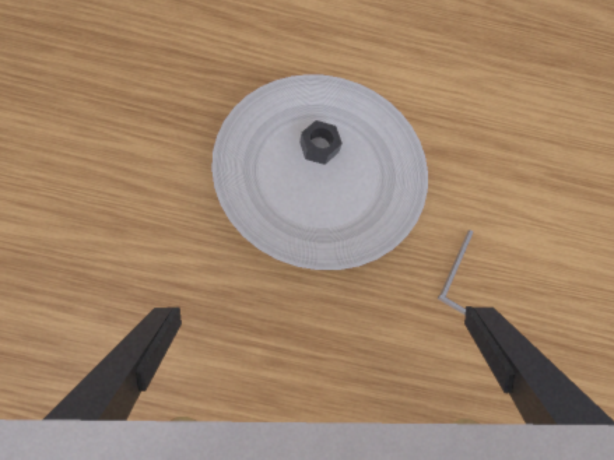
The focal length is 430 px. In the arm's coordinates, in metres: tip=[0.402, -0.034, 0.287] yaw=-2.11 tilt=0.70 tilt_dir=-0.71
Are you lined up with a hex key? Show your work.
Hex key: at (453, 273)
Where the gripper would land if it went straight down: (277, 354)
Gap right in the image ~ 0.143 m
Gap up in the image ~ 0.065 m
Image right, in the arm's axes = (cos(yaw), sin(yaw)) = (cos(-2.11), sin(-2.11)) = (-0.513, -0.858)
Image up, in the arm's axes = (-sin(yaw), cos(yaw)) = (0.858, -0.513)
Move = gap right * image right + gap up * image up = 0.143 * (-0.513, -0.858) + 0.065 * (0.858, -0.513) = (-0.018, -0.156) m
Goal = tip + move = (0.402, -0.034) + (-0.018, -0.156) = (0.384, -0.190) m
Length of the move = sqrt((-0.018)**2 + (-0.156)**2) = 0.157 m
Lined up (within 0.02 m)? 0.157 >= 0.02, so no
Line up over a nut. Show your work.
Nut: at (322, 133)
Where the gripper would land if it went straight down: (277, 354)
Gap right in the image ~ 0.034 m
Gap up in the image ~ 0.186 m
Image right, in the arm's axes = (cos(yaw), sin(yaw)) = (cos(-2.11), sin(-2.11)) = (-0.513, -0.858)
Image up, in the arm's axes = (-sin(yaw), cos(yaw)) = (0.858, -0.513)
Move = gap right * image right + gap up * image up = 0.034 * (-0.513, -0.858) + 0.186 * (0.858, -0.513) = (0.142, -0.125) m
Goal = tip + move = (0.402, -0.034) + (0.142, -0.125) = (0.544, -0.159) m
Length of the move = sqrt(0.142**2 + (-0.125)**2) = 0.189 m
Already lined up (within 0.02 m)? 0.189 >= 0.02, so no
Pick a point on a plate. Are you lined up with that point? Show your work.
Plate: at (316, 196)
Where the gripper would land if it went straight down: (277, 354)
Gap right in the image ~ 0.030 m
Gap up in the image ~ 0.127 m
Image right, in the arm's axes = (cos(yaw), sin(yaw)) = (cos(-2.11), sin(-2.11)) = (-0.513, -0.858)
Image up, in the arm's axes = (-sin(yaw), cos(yaw)) = (0.858, -0.513)
Move = gap right * image right + gap up * image up = 0.030 * (-0.513, -0.858) + 0.127 * (0.858, -0.513) = (0.094, -0.091) m
Goal = tip + move = (0.402, -0.034) + (0.094, -0.091) = (0.496, -0.125) m
Length of the move = sqrt(0.094**2 + (-0.091)**2) = 0.131 m
Lined up (within 0.02 m)? 0.131 >= 0.02, so no
